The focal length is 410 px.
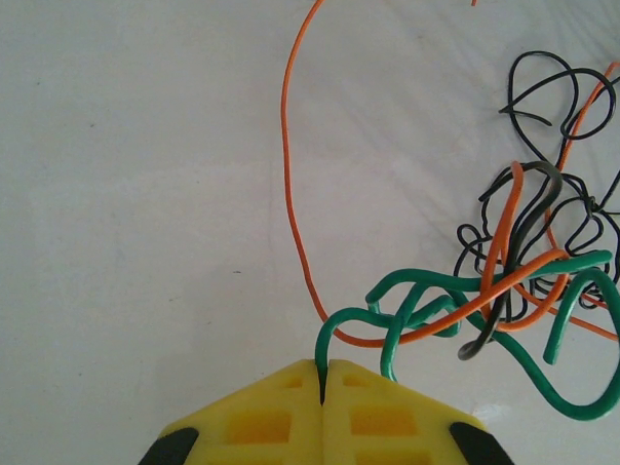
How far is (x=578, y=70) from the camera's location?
0.207 m

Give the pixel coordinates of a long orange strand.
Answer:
[286, 142]

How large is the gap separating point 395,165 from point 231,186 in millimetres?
72

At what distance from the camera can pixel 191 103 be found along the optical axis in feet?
0.538

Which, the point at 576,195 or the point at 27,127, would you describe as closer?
the point at 27,127

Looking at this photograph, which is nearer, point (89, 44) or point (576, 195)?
point (89, 44)

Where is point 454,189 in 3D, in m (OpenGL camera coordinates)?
(0.066, 0.020, -0.183)

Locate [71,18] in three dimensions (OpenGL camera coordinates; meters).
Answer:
(-0.094, 0.084, -0.159)

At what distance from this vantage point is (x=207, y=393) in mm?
150

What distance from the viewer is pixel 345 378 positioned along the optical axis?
0.082m

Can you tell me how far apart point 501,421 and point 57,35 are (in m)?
0.241

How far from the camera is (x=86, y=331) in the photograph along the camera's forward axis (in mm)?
145

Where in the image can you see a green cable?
(440, 305)

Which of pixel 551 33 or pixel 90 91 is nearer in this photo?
pixel 90 91

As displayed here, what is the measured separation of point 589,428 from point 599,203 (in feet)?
0.353

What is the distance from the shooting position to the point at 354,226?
0.560 ft

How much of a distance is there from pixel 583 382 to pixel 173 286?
0.614ft

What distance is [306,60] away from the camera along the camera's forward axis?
0.177 meters

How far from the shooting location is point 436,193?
0.181 m
